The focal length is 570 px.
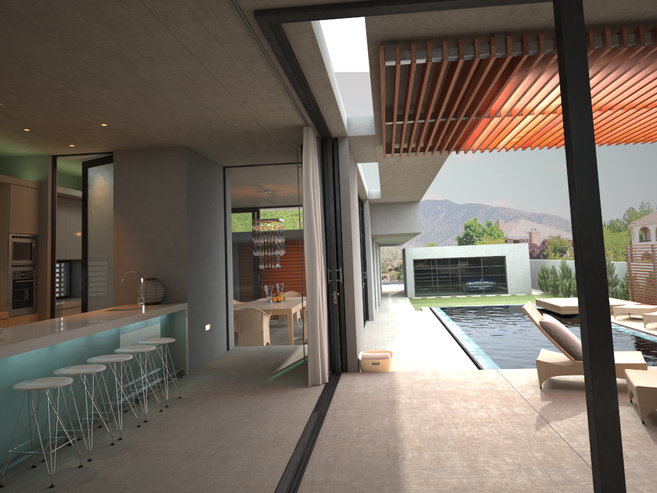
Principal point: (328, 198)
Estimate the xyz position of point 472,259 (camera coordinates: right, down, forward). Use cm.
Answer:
(811, 339, 3194)

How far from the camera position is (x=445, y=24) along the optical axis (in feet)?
12.7

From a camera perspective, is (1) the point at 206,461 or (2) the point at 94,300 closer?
(1) the point at 206,461

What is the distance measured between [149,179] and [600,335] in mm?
6015

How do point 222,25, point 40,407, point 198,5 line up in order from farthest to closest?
point 40,407 → point 222,25 → point 198,5

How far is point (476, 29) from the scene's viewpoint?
3977 millimetres

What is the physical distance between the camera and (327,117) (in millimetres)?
6283

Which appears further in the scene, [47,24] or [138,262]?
[138,262]

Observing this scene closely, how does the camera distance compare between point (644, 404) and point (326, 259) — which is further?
point (326, 259)

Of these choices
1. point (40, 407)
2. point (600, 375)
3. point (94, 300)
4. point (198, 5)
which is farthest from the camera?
point (94, 300)

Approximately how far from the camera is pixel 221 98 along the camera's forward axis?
540 centimetres

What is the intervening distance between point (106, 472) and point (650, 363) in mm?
7672

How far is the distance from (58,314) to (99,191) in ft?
5.98

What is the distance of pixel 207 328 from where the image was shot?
803 cm

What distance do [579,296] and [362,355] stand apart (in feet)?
14.2

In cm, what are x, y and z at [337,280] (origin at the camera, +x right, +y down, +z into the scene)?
(11, 101, 702)

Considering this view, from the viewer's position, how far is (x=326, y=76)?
4.86 meters

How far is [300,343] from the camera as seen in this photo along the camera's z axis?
1138cm

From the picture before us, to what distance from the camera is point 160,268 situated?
7401 mm

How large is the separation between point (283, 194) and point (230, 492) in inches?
404

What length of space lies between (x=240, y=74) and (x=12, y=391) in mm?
2956

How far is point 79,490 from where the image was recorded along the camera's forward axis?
11.8 ft

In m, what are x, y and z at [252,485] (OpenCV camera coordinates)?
(-0.48, 1.80, 3.56)
